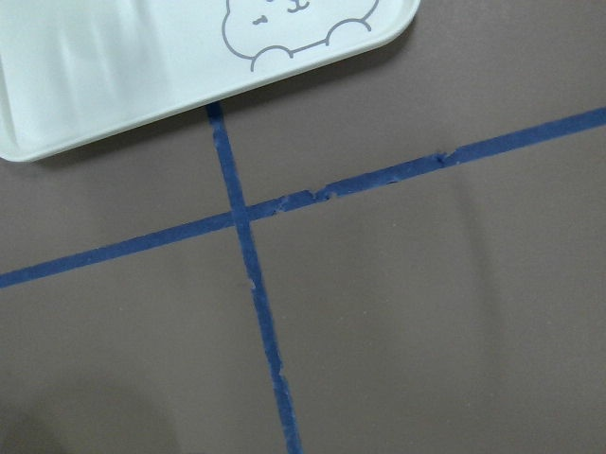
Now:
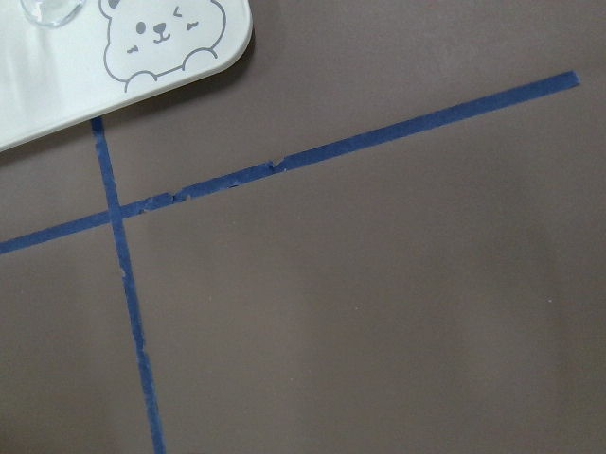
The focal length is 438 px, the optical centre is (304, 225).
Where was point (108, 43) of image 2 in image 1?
[227, 11]
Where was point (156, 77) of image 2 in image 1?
[292, 53]
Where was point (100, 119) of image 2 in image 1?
[219, 104]
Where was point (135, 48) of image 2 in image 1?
[263, 19]
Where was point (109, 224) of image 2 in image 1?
[233, 228]
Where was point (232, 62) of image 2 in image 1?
[395, 36]
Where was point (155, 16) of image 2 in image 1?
out of view
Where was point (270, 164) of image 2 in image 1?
[438, 156]
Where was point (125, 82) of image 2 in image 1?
[251, 60]
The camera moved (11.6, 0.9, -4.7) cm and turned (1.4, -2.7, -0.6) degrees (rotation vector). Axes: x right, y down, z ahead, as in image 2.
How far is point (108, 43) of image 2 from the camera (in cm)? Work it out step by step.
Match in image 1: (227, 11)
Lens distortion: small
Corrected for the turn = (227, 11) rotated by (-1.4, 2.7, 0.6) degrees = (251, 25)
Disparity in x = 251 - 108 = 143 px
Pixels from centre = 251 - 304 = -53 px
Depth = (focal length * move right - pixels from centre * move ahead) / disparity = (438 * 11.6 - (-53) * (-4.7)) / 143 = (5080.8 - 249.1) / 143 = 4831.7 / 143 = 33.8 cm
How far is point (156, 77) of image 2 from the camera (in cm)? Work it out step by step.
Match in image 1: (292, 53)
Lens distortion: small
Corrected for the turn = (292, 53) rotated by (-1.4, 2.7, 0.6) degrees = (314, 65)
Disparity in x = 314 - 156 = 158 px
Pixels from centre = 314 - 304 = 10 px
Depth = (focal length * move right - pixels from centre * move ahead) / disparity = (438 * 11.6 - 10 * (-4.7)) / 158 = (5080.8 - (-47)) / 158 = 5127.8 / 158 = 32.5 cm
